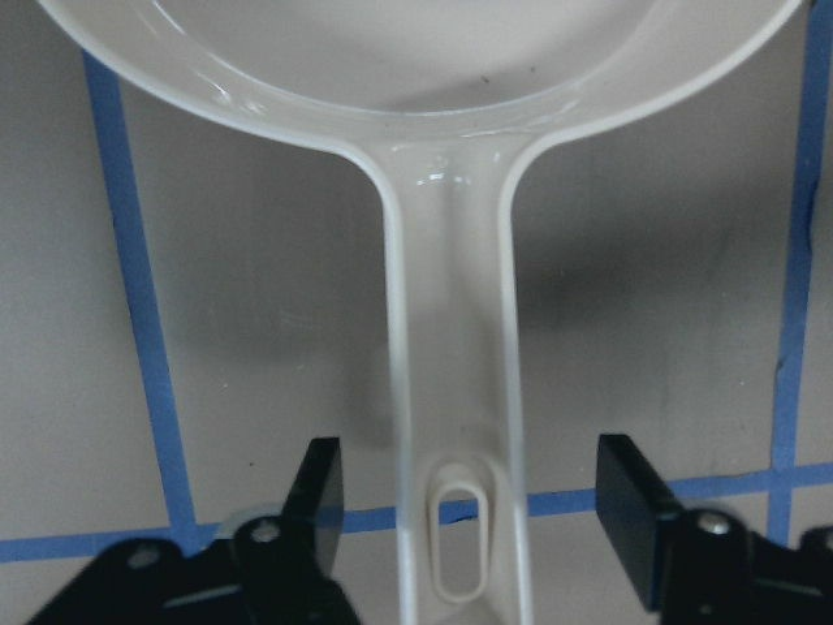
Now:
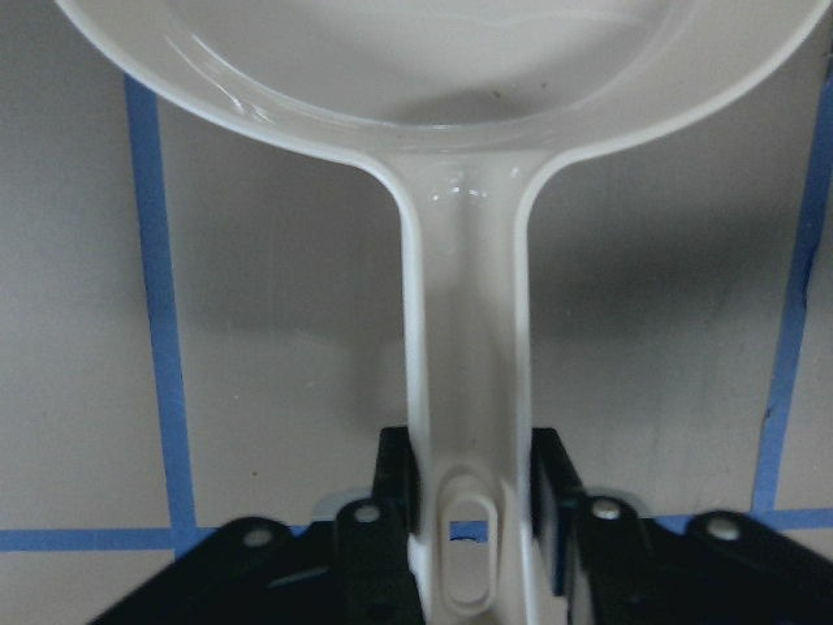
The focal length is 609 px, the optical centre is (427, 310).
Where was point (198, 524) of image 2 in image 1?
[197, 520]
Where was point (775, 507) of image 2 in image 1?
[796, 462]
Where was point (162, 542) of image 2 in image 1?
hidden
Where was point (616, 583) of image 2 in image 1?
on the gripper
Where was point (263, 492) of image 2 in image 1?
[262, 483]
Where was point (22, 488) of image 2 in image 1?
[17, 496]
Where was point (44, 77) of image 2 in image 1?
[2, 69]
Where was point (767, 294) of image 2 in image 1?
[769, 239]
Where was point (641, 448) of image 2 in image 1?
[649, 410]
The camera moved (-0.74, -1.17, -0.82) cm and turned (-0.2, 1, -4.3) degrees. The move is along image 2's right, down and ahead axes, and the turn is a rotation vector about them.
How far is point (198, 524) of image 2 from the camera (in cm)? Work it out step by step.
Match in image 1: (197, 520)
Lens distortion: small
Corrected for the turn = (197, 520) rotated by (0.2, -1, 4.3) degrees = (170, 501)
Disparity in x = 170 − 198 = -28 px
Pixels from centre = 170 − 427 = -257 px
Depth = (focal length × move right − pixels from centre × move ahead) / disparity = (609 × (-0.74) − (-257) × (-0.82)) / (-28) = (-450.66 − 210.74) / (-28) = -661.4 / (-28) = 23.6 cm
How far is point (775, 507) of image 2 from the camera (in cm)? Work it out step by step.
Match in image 1: (796, 462)
Lens distortion: small
Corrected for the turn = (796, 462) rotated by (0.2, -1, 4.3) degrees = (769, 485)
Disparity in y = 485 − 507 = -22 px
Pixels from centre = 485 − 310 = 175 px
Depth = (focal length × move down − pixels from centre × move ahead) / disparity = (609 × (-1.17) − 175 × (-0.82)) / (-22) = (-712.53 − (-143.5)) / (-22) = -569.03 / (-22) = 25.9 cm
